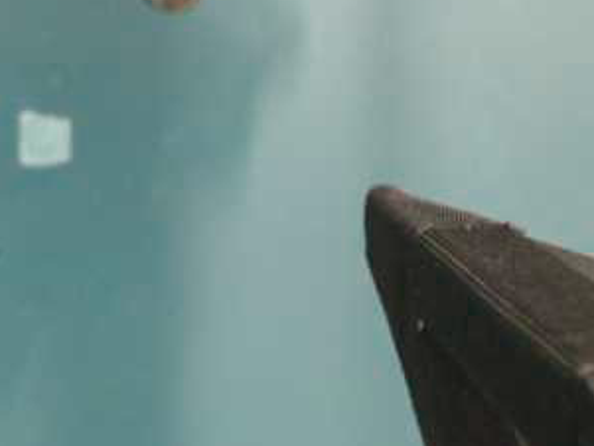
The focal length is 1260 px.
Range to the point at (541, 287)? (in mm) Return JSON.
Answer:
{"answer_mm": 105}
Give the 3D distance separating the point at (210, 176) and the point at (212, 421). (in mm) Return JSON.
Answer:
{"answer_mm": 60}
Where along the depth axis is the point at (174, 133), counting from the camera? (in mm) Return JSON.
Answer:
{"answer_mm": 306}
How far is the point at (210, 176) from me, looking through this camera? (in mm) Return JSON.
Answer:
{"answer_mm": 304}
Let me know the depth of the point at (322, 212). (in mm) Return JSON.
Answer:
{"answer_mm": 307}
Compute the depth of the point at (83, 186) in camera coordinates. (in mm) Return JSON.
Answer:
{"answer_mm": 297}
